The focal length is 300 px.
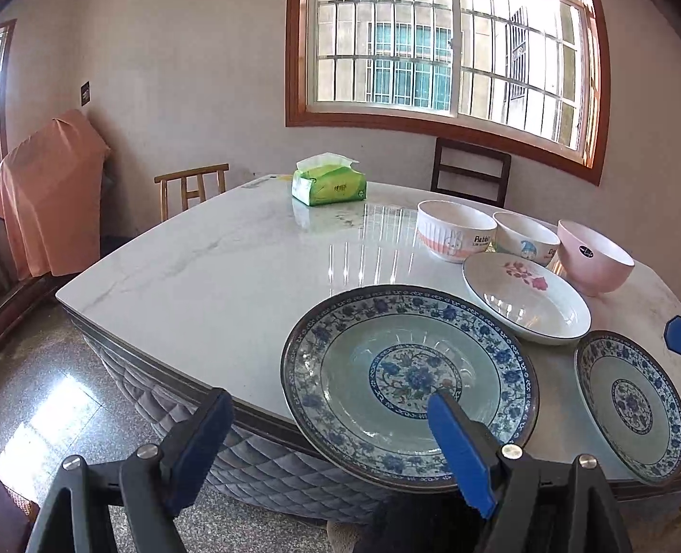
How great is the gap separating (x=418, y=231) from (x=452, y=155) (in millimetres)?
970

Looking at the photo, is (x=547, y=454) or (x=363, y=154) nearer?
(x=547, y=454)

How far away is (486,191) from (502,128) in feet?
1.115

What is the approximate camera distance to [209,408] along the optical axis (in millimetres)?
85

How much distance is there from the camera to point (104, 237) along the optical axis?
78.59 inches

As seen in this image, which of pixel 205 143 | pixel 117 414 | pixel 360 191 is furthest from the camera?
pixel 205 143

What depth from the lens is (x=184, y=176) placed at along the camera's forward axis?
1.324 metres

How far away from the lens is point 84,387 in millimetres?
877

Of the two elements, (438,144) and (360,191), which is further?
(438,144)

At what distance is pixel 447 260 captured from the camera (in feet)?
1.273

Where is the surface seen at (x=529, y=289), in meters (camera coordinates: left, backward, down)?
(-0.252, -0.335, 0.011)

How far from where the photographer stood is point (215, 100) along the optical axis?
4.202ft

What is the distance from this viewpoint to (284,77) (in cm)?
116.3

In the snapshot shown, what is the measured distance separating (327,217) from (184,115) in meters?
1.473

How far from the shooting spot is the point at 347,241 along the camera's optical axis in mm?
430

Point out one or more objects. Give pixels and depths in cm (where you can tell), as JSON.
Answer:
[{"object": "pink flower", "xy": [540, 283], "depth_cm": 33.2}, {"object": "green tissue pack", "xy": [329, 184], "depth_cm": 56.8}, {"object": "pink bowl", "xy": [593, 261]}, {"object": "marble table", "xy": [219, 270], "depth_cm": 35.1}]

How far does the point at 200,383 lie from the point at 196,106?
168.8 centimetres

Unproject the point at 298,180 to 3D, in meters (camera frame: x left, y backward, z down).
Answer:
(0.084, -0.586, -0.201)
